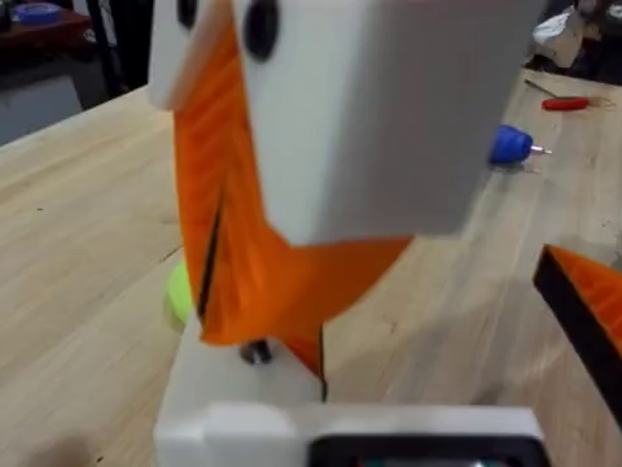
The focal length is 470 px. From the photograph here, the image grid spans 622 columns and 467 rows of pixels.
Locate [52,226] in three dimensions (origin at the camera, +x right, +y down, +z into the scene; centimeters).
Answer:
(-25.2, -0.7, 46.6)

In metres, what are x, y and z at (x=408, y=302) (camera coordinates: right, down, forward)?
(0.082, 0.058, 0.394)

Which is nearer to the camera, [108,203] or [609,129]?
[108,203]

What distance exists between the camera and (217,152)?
131 mm

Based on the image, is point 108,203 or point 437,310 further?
point 108,203

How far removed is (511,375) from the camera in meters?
0.34

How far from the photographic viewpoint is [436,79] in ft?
0.22

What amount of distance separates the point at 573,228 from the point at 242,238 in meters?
0.47

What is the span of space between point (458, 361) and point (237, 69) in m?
0.30

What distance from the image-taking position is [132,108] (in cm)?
68.5

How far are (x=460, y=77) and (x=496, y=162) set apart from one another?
562 millimetres

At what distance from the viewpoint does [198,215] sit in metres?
0.14

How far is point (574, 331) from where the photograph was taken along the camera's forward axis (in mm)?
115

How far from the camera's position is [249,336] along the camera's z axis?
112 mm

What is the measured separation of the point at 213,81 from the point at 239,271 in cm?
5.0

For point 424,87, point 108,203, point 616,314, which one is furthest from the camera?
point 108,203

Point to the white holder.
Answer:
(272, 405)

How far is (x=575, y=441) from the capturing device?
30.0 cm
